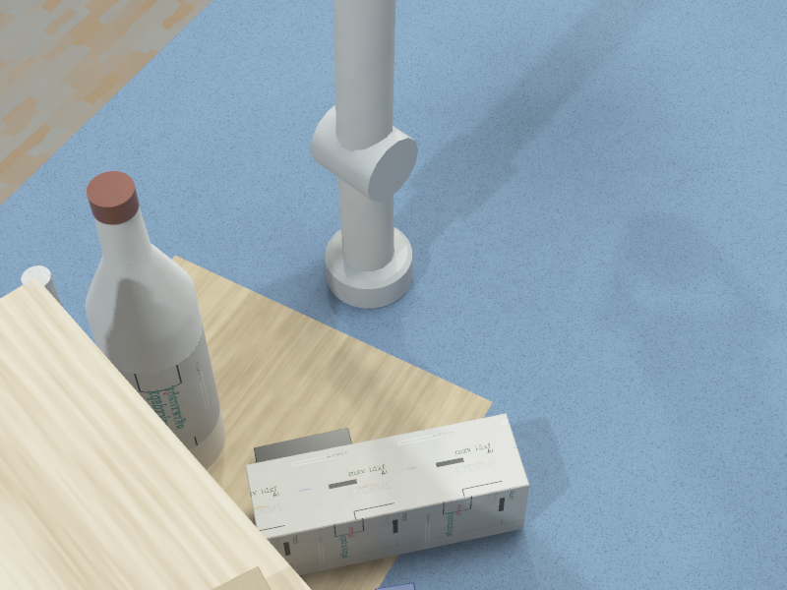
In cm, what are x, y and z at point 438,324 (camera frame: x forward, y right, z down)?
(114.3, 3.8, 2.5)

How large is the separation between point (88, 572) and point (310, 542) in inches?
12.11

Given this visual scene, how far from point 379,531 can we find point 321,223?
0.337 meters

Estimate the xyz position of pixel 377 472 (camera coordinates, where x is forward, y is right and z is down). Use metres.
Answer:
(0.979, -0.012, 0.129)

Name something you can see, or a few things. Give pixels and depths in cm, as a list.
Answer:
- bottle (151, 321): 90.0 cm

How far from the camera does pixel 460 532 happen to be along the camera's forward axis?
1007 millimetres

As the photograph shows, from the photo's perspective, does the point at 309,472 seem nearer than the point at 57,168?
Yes

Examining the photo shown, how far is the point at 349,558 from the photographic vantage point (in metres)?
1.000

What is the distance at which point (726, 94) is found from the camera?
4.276 feet

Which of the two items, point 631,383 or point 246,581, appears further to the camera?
point 631,383

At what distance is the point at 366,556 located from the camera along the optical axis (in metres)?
1.004

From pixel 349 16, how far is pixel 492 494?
352 mm

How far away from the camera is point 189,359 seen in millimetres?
948

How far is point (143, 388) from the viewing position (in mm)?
950

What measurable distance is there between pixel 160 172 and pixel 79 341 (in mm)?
511

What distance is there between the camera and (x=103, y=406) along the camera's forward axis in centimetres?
73.5

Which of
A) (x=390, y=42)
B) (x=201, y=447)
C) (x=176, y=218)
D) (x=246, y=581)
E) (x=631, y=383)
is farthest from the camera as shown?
(x=176, y=218)

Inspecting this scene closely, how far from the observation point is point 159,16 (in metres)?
2.584
